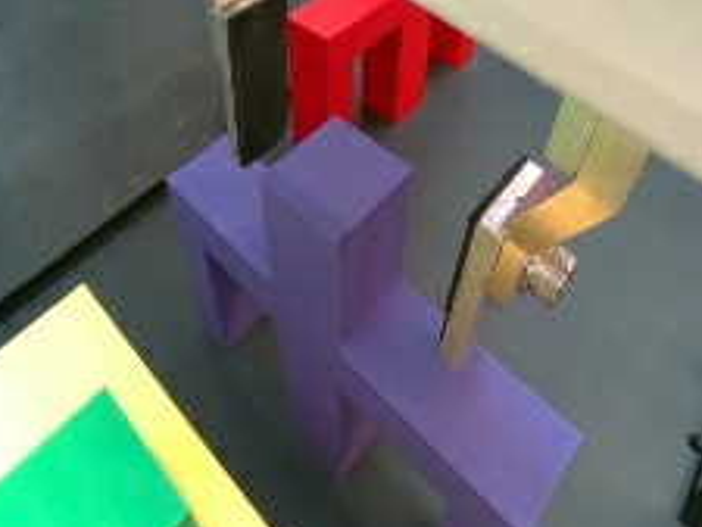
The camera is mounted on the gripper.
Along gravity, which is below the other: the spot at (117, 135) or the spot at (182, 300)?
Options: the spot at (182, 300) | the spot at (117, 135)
the spot at (182, 300)
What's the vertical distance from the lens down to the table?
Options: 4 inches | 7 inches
7 inches
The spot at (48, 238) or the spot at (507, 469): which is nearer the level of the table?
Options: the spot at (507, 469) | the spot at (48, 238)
the spot at (48, 238)
